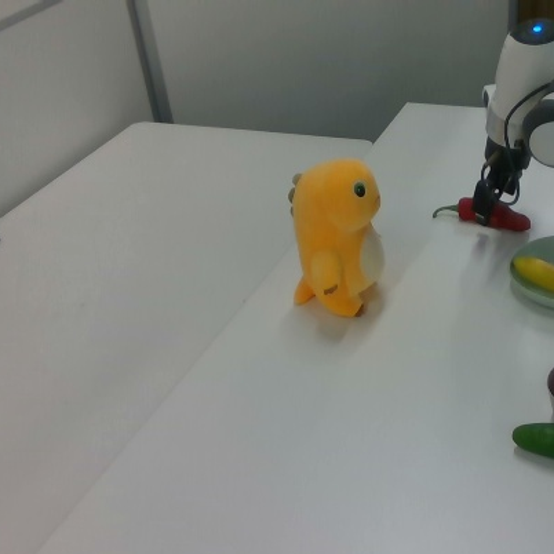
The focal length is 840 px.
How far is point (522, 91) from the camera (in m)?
1.204
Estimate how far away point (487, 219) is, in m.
1.415
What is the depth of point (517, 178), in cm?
144.3
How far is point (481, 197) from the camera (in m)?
1.356
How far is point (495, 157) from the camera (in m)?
1.328
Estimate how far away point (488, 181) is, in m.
1.344
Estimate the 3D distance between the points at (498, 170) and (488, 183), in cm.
2.8
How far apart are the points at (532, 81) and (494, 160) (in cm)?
16.9
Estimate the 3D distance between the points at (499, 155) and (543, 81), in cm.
15.3
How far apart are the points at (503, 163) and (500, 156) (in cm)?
1.3
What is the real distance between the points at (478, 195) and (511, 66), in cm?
22.9
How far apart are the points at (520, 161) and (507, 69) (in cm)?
17.0
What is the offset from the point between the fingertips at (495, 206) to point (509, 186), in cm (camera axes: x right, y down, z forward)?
2.6, -3.5, 1.2
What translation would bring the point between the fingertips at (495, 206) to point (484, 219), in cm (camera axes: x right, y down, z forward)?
-2.5, 2.9, -4.0
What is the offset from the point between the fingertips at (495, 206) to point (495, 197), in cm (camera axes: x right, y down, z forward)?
-1.2, -0.2, -7.5
